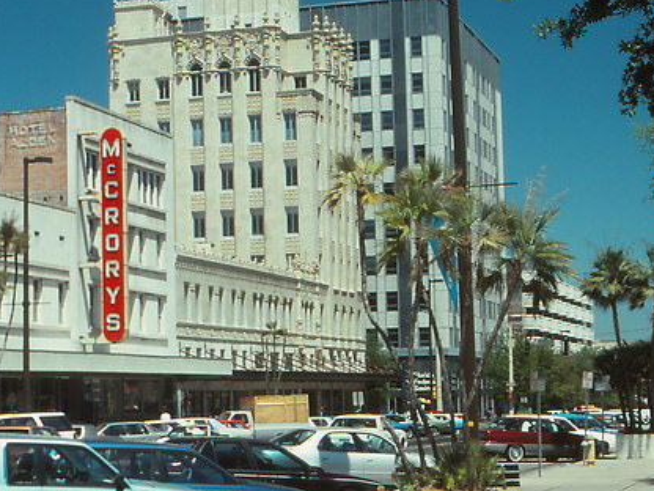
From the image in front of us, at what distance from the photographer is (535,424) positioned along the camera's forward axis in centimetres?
5471

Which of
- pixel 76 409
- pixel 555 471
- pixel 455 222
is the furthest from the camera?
pixel 76 409

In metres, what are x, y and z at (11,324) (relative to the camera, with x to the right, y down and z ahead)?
(-12.07, 3.03, 57.84)

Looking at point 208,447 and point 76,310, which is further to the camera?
point 76,310

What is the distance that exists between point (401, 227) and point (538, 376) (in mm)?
19713

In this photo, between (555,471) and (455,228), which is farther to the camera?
(555,471)

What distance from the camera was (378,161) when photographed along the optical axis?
28494 mm

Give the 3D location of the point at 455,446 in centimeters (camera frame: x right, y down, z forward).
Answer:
(197, 311, 2403)

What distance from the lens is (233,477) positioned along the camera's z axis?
22418mm

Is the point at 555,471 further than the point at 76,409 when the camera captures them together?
No

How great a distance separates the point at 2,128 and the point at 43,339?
12.2m

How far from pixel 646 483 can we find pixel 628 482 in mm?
951

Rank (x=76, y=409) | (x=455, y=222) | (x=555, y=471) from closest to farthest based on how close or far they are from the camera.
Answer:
(x=455, y=222) < (x=555, y=471) < (x=76, y=409)

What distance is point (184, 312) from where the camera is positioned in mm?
75754

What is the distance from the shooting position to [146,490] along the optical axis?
63.0 feet

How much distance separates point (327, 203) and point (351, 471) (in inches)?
221

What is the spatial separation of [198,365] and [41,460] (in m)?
53.3

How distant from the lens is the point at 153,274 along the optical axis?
71.4 metres

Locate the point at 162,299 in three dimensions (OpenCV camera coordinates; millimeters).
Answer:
(-7805, 2576, 72541)

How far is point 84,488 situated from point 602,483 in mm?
21072

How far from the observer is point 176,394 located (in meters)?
72.1

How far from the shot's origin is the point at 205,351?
7748 centimetres

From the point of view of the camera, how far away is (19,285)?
59346mm
